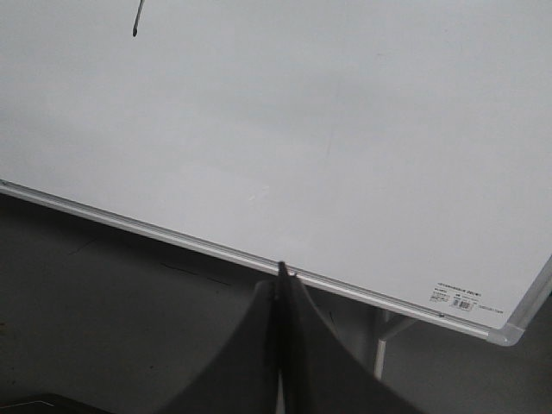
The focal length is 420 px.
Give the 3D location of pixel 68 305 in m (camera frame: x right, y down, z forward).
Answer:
(-0.532, 0.282, 1.113)

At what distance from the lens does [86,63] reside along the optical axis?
16.67 inches

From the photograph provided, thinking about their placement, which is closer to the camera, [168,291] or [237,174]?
[237,174]

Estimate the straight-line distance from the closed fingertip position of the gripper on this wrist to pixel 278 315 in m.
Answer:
0.02

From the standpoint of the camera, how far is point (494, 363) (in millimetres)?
1107

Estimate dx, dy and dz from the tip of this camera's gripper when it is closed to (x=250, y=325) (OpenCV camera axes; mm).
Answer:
(-8, -5, -29)

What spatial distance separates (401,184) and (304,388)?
0.37 m

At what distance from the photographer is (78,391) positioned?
1.01 meters

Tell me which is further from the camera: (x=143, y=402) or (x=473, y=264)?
(x=143, y=402)

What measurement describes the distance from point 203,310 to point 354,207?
0.81 meters

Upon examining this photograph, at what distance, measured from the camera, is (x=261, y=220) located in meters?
0.47

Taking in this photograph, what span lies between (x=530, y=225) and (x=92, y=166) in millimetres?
455

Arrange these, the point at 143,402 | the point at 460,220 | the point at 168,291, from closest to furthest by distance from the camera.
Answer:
1. the point at 460,220
2. the point at 143,402
3. the point at 168,291

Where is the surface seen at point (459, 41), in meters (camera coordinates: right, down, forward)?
(0.152, -0.127, 0.351)

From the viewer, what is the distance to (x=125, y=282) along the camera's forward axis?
1.16 meters

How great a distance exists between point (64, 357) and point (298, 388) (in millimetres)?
1162

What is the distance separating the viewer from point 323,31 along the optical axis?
369mm

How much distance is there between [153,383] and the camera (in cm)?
103.9

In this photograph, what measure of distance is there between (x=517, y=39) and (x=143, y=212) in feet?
1.32

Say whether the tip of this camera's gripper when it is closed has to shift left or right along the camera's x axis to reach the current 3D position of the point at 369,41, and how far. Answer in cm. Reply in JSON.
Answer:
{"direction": "right", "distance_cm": 7.9}

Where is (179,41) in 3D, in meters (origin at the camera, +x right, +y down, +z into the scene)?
(-0.087, -0.144, 0.397)

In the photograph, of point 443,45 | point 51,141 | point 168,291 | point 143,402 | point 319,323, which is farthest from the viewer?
point 168,291

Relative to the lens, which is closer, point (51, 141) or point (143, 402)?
point (51, 141)

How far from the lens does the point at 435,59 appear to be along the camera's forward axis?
360mm

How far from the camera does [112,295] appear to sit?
1137mm

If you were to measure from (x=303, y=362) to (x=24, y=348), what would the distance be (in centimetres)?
120.0

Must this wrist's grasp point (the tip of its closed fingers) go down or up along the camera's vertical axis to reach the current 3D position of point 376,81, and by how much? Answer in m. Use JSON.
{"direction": "up", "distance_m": 0.134}
